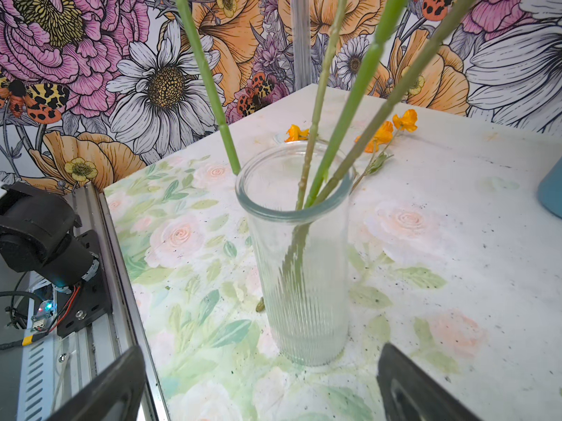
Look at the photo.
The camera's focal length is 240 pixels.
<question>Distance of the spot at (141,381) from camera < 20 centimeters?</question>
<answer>Yes.</answer>
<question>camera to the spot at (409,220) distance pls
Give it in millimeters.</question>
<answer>Around 365 millimeters.</answer>
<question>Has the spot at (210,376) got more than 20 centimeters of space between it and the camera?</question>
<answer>Yes.</answer>
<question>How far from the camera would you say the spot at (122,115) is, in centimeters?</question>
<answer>Roughly 56.3 centimeters.</answer>
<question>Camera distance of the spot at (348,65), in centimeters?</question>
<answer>72.5 centimeters from the camera.</answer>
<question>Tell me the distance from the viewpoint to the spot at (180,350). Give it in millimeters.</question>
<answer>Close to 267 millimeters.</answer>
